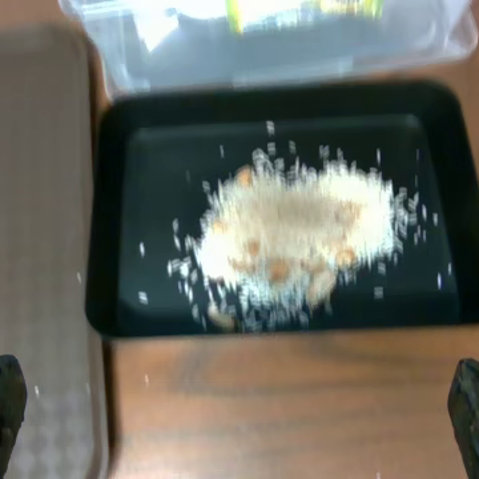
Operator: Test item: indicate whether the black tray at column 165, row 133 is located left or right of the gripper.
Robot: Left.
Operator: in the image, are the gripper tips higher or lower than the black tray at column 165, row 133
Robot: Lower.
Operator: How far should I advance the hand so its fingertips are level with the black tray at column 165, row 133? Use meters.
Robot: Roughly 0.293 m.
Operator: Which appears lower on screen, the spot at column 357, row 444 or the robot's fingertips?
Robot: The spot at column 357, row 444.
